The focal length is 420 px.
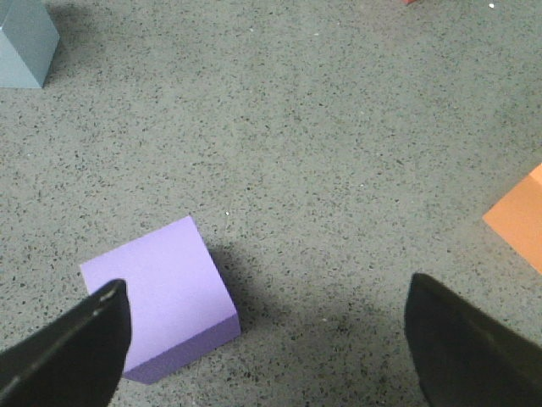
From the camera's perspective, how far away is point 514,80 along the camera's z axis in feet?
1.195

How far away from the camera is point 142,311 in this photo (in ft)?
0.666

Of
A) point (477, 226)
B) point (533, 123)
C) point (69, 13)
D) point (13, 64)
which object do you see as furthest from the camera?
point (69, 13)

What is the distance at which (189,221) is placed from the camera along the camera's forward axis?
0.225 meters

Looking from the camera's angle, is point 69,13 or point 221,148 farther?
point 69,13

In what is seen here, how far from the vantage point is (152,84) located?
34.8cm

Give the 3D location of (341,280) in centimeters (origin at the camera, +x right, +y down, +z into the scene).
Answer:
(4.8, 5.7, 27.5)

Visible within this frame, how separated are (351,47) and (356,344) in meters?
0.253

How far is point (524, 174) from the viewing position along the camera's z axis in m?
0.319

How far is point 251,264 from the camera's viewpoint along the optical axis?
278 millimetres

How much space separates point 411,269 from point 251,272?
10.7 cm

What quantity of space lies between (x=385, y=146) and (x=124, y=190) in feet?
0.655

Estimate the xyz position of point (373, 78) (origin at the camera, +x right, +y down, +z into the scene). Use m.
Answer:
(0.090, -0.099, 0.359)

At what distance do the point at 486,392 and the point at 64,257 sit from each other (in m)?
0.263

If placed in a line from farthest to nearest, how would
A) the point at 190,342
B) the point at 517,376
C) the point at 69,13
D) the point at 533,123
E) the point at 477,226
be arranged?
the point at 69,13, the point at 533,123, the point at 477,226, the point at 190,342, the point at 517,376

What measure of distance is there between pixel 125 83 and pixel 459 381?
12.94 inches

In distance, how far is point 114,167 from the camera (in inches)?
12.17

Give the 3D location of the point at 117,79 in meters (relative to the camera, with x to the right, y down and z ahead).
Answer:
(-0.126, -0.095, 0.349)

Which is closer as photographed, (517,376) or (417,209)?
(517,376)

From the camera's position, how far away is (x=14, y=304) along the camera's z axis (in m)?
0.261

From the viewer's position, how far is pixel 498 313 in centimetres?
26.9

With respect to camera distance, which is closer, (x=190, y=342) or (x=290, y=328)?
(x=190, y=342)

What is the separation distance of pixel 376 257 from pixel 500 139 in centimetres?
14.9
